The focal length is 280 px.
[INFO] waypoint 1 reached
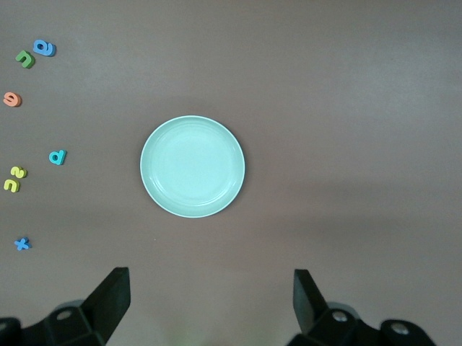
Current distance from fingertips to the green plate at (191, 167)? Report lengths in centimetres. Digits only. 40.3
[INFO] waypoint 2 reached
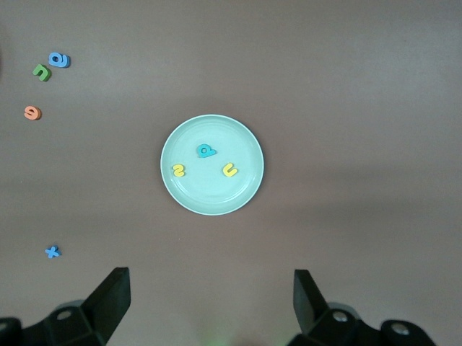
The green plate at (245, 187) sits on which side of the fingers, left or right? right
